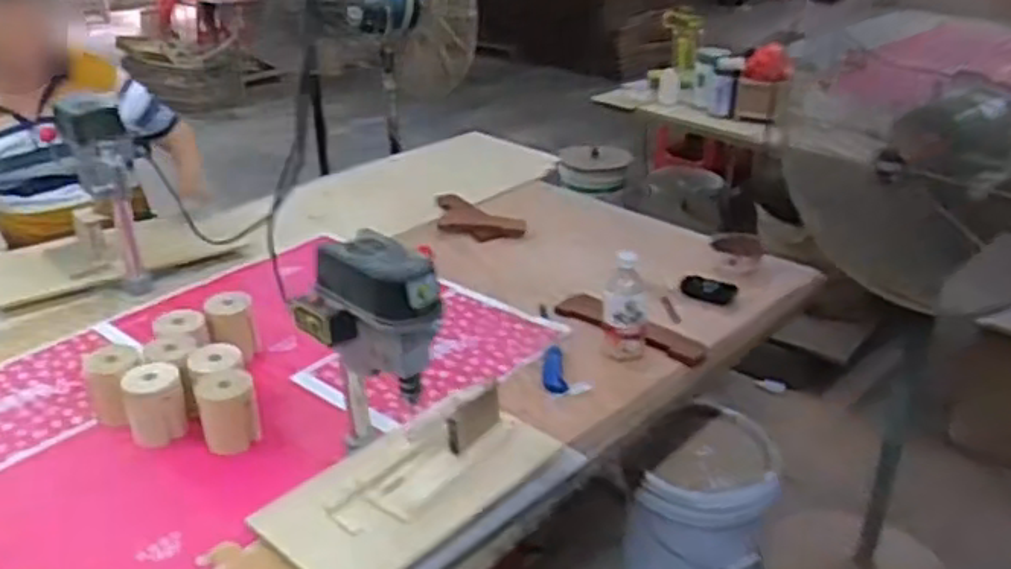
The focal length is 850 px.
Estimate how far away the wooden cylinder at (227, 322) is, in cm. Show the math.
Endpoints: (246, 293), (246, 363)
Actual size ≈ 11.9 cm
Apparent size = 363 − 293 = 70 px
Distance from the camera = focal length × actual size ÷ apparent size = 850 × 11.9 ÷ 70 = 144.5 cm
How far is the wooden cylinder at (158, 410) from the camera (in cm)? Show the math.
Endpoints: (154, 362), (154, 448)
Actual size ≈ 12.8 cm
Apparent size = 448 − 362 = 86 px
Distance from the camera = focal length × actual size ÷ apparent size = 850 × 12.8 ÷ 86 = 126.5 cm
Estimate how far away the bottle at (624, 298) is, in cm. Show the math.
Endpoints: (623, 250), (626, 360)
Actual size ≈ 18.4 cm
Apparent size = √((626 − 623)² + (360 − 250)²) = 110 px
Distance from the camera = focal length × actual size ÷ apparent size = 850 × 18.4 ÷ 110 = 142.2 cm
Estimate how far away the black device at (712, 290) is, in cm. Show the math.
Endpoints: (679, 283), (735, 296)
Actual size ≈ 11.2 cm
Apparent size = √((735 − 679)² + (296 − 283)²) = 57 px
Distance from the camera = focal length × actual size ÷ apparent size = 850 × 11.2 ÷ 57 = 167.0 cm
